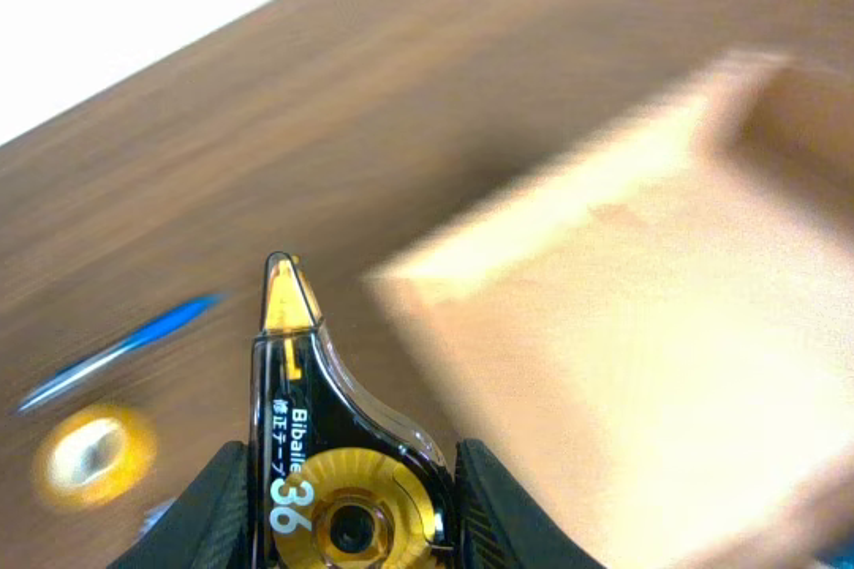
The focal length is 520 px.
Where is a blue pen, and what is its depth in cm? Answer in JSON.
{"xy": [192, 308], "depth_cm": 33.9}
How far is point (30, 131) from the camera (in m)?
0.42
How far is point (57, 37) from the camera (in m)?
0.38
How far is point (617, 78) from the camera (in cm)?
35.0
